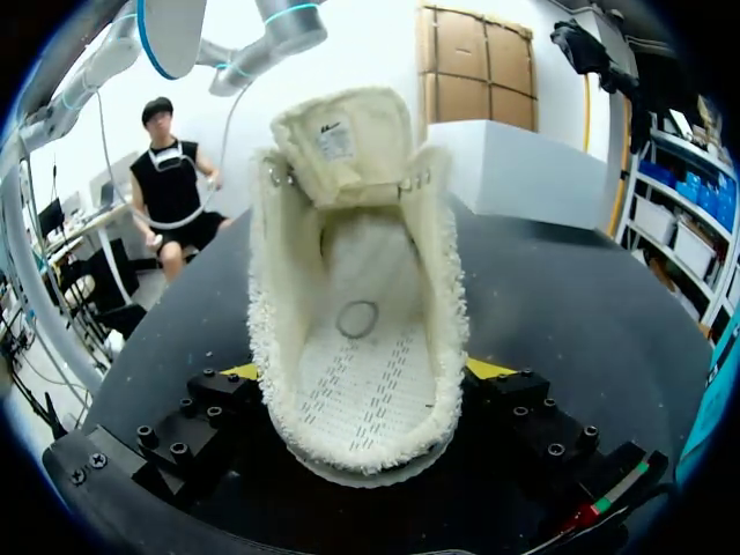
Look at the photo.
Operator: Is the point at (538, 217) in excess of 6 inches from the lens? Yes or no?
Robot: Yes
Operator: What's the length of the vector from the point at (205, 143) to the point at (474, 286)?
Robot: ~73.2 inches
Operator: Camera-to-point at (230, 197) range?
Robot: ~57.6 inches
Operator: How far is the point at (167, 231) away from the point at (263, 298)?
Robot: ~51.7 inches
